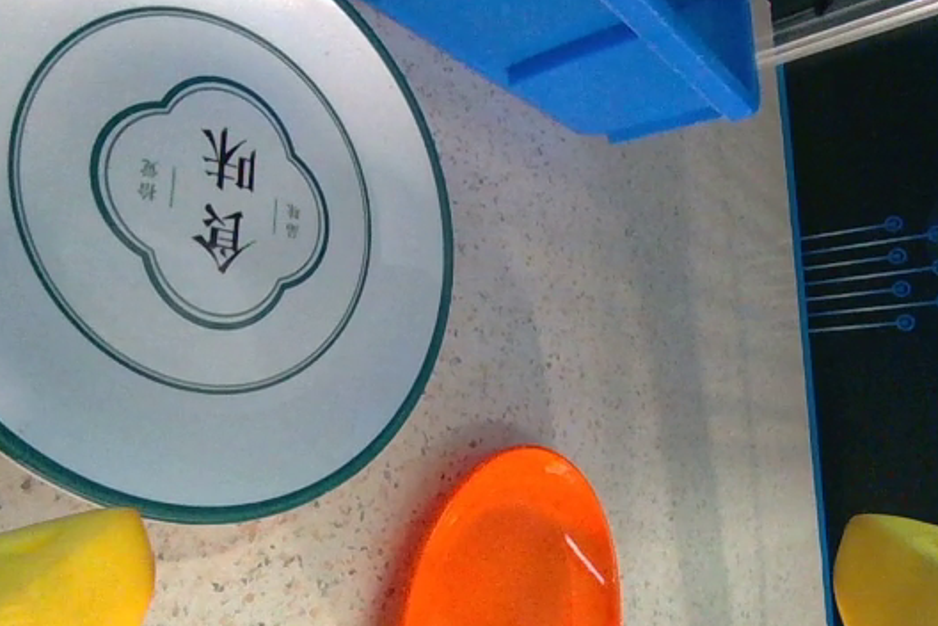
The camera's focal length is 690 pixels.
Question: Which side, right or left, should the arm veer to avoid clipping the teal-lined plate at (180, 191)?
Answer: right

Question: To slide the teal-lined plate at (180, 191) away from the centre of the photo, which side of it should you push on, left or right?
Answer: right

